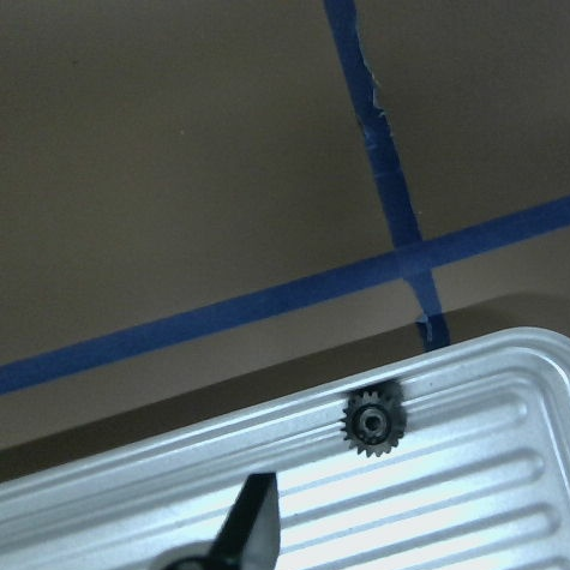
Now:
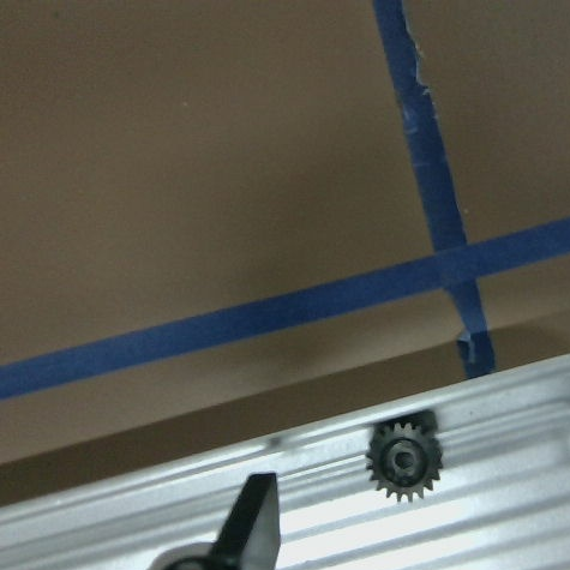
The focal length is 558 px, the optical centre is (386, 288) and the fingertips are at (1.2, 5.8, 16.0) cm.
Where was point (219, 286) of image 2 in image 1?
[215, 282]
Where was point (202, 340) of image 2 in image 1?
[202, 328]
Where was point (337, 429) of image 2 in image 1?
[316, 398]
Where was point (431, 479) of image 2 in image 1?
[396, 438]
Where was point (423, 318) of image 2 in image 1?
[387, 304]
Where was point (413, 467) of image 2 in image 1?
[380, 429]
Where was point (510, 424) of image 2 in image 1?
[464, 392]
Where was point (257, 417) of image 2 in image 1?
[250, 390]
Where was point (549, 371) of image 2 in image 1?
[494, 344]
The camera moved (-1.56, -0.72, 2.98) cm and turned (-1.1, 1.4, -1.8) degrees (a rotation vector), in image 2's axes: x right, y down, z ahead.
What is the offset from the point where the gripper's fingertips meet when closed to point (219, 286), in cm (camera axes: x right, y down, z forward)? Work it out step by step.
Match in image 1: (215, 282)
Lens distortion: small
With the camera's turn undone = (215, 282) rotated by (1.1, -1.4, 1.8) degrees = (200, 266)
Shift in y = 266 − 286 = -20 px
Pixels from centre = 266 − 288 = -22 px
Depth = (focal length × move down − pixels from centre × move ahead) / shift = (558 × (-0.72) − (-22) × 2.98) / (-20) = (-401.76 − (-65.56)) / (-20) = -336.2 / (-20) = 16.8 cm
Right of the camera = (x − centre x) × depth / focal length = (219 − 386) × 16.8 / 558 = -5.0 cm
Down from the camera = (y − centre y) × depth / focal length = (286 − 288) × 16.8 / 558 = -0.1 cm
Offset = (right, down, depth) − fingertips = (-5.0, -0.1, 16.8) − (1.2, 5.8, 16.0) = (-6.2, -5.9, 0.8) cm
Between the fingers? no
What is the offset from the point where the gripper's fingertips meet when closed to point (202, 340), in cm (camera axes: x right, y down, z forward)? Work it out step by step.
Match in image 1: (202, 328)
Lens distortion: small
With the camera's turn undone = (202, 328) rotated by (1.1, -1.4, 1.8) degrees = (186, 311)
Shift in y = 311 − 340 = -29 px
Pixels from centre = 311 − 288 = 23 px
Depth = (focal length × move down − pixels from centre × move ahead) / shift = (558 × (-0.72) − 23 × 2.98) / (-29) = (-401.76 − 68.54) / (-29) = -470.3 / (-29) = 16.2 cm
Right of the camera = (x − centre x) × depth / focal length = (202 − 386) × 16.2 / 558 = -5.3 cm
Down from the camera = (y − centre y) × depth / focal length = (340 − 288) × 16.2 / 558 = 1.5 cm
Offset = (right, down, depth) − fingertips = (-5.3, 1.5, 16.2) − (1.2, 5.8, 16.0) = (-6.5, -4.3, 0.2) cm
Between the fingers? no
